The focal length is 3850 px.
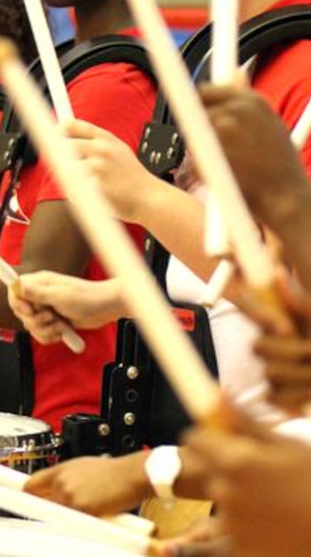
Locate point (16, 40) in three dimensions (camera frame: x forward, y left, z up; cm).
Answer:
(768, 28, 48)

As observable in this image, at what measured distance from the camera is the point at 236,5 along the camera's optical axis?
8.69 ft

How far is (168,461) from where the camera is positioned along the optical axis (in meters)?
3.33

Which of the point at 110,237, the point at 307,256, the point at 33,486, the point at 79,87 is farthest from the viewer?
the point at 79,87

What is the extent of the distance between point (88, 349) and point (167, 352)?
3.52m

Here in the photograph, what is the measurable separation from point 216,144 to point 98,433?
264 centimetres

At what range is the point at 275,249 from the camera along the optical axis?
8.65ft

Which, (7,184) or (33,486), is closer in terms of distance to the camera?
(33,486)

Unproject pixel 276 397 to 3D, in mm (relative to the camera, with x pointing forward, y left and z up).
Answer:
(2277, -72, -71)

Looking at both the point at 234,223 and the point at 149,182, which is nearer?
the point at 234,223

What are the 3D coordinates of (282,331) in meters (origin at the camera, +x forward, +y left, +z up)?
(2.24, -0.07, -0.03)

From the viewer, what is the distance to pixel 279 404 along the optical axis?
89.7 inches

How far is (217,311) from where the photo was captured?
4.47 meters

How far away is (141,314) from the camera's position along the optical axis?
2.06 m

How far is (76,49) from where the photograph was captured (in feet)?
18.4

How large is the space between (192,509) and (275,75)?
1.77 feet

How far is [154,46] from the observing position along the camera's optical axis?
222 cm

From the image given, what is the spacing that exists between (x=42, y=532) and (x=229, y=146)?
51.8 inches

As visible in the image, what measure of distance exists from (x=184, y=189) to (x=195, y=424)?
12.1 inches

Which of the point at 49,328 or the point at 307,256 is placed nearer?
the point at 307,256

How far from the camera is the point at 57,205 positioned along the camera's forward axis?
5.28m

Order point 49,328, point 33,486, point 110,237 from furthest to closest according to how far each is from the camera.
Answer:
point 49,328
point 33,486
point 110,237

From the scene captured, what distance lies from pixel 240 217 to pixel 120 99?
316cm
